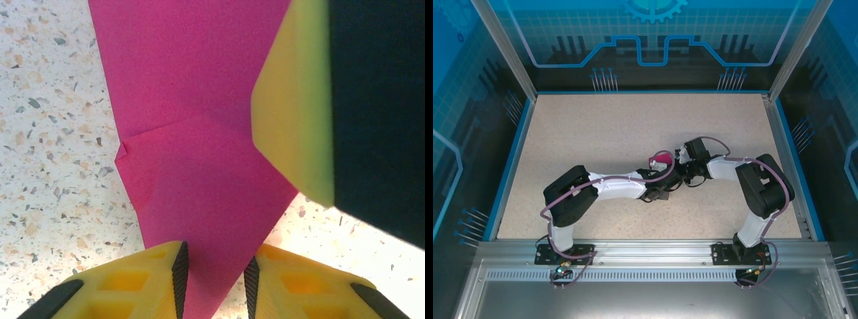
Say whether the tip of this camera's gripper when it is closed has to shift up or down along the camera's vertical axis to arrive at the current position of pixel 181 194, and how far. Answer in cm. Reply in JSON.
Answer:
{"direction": "up", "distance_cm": 2.1}

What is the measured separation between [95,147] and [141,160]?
0.019 m

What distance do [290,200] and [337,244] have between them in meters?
0.034

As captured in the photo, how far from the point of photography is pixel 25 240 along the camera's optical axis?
0.102m

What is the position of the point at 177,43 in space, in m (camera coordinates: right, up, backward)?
(-0.014, 0.045, -0.100)

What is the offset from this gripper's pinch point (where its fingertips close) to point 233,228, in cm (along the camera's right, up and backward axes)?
(0.6, 0.9, 0.0)

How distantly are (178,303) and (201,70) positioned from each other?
82 millimetres

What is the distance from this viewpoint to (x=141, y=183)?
0.100m

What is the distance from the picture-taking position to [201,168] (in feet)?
0.315

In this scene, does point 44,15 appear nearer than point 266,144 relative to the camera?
No

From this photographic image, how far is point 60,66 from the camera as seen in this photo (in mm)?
101

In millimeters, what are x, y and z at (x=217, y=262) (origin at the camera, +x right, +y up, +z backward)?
(2, -38, -95)

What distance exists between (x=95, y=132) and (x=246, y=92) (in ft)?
0.202

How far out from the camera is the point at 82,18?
10.1 centimetres

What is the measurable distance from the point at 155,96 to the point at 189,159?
2.8cm

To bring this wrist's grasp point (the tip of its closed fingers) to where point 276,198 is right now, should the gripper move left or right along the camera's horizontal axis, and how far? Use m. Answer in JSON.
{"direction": "right", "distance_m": 0.021}

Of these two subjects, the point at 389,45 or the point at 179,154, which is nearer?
the point at 389,45

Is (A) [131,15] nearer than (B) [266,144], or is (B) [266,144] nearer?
(B) [266,144]

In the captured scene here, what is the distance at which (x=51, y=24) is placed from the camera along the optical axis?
101 millimetres

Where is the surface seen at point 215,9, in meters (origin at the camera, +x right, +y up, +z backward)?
(0.001, 0.058, -0.100)

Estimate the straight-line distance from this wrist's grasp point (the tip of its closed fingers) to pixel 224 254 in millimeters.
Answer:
3

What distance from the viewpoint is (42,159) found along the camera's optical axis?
10.1cm

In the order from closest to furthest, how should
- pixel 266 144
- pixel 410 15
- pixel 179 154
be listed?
pixel 410 15
pixel 266 144
pixel 179 154

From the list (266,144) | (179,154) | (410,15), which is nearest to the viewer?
(410,15)

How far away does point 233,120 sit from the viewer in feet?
0.318

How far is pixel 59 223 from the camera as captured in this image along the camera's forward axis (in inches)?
4.01

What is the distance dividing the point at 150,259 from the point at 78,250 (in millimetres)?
46
